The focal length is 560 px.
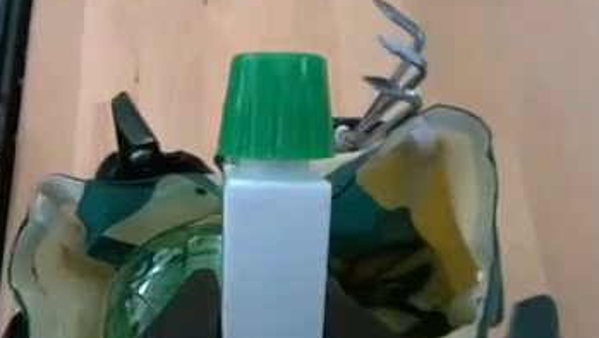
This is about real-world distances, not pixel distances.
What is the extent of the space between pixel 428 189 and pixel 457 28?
20.5 centimetres

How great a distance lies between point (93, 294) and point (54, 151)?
7.72 inches

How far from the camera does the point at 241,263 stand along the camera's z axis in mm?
78

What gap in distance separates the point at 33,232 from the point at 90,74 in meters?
0.216

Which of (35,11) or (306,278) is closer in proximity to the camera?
(306,278)

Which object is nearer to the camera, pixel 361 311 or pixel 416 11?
pixel 361 311

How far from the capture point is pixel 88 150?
0.373 m

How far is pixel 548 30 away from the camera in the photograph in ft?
1.230

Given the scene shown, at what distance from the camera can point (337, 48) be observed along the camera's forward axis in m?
0.383

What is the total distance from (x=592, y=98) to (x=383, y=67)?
0.119 metres

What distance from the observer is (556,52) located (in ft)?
1.209

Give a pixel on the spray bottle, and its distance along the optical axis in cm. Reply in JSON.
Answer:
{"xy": [272, 265], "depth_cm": 7.8}

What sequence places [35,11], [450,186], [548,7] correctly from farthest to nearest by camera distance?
1. [35,11]
2. [548,7]
3. [450,186]

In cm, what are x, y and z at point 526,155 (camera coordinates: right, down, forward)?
(12.7, -0.7, 34.5)

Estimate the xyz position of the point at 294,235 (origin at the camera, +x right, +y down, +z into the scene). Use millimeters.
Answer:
(-1, 9, 78)

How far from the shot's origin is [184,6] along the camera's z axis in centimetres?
41.0

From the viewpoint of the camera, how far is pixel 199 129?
37.0cm

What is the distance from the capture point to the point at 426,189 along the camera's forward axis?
8.21 inches
